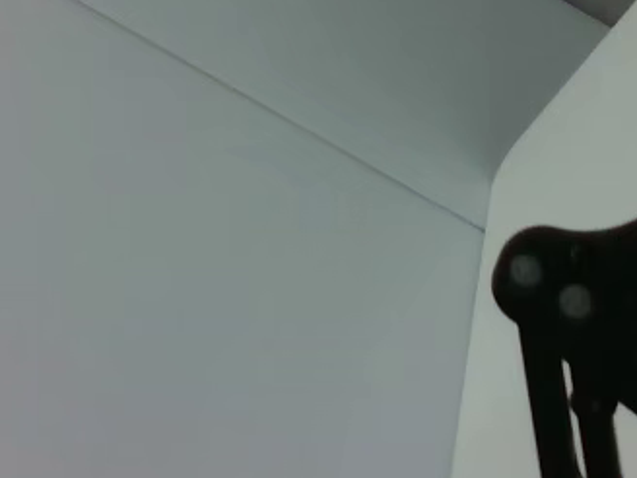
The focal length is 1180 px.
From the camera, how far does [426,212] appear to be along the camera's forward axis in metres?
0.74

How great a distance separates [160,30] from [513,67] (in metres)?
0.31

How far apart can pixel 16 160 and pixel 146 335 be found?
11.2cm

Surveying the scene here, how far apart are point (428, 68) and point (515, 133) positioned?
3.02 inches

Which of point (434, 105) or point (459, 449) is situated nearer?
point (459, 449)

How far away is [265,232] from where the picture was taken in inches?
25.79

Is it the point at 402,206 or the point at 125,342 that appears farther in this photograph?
the point at 402,206

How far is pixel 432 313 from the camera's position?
0.69m

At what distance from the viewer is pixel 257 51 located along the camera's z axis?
0.75 m

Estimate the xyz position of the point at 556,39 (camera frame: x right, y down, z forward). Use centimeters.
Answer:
(18.9, -15.9, 95.2)

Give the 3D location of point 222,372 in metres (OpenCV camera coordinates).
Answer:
(-0.047, 0.065, 0.583)

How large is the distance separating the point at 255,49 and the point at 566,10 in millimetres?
348

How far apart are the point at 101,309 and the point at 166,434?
0.07 meters

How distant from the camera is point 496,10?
3.042ft

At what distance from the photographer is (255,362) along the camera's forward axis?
59.9 cm

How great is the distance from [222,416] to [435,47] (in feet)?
1.27

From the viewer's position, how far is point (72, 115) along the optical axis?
62.7 centimetres

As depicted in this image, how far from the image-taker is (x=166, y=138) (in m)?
0.65

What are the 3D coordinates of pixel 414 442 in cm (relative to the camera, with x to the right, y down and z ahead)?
(4.9, 10.5, 62.7)

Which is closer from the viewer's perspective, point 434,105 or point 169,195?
point 169,195

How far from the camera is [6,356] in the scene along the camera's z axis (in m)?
0.52
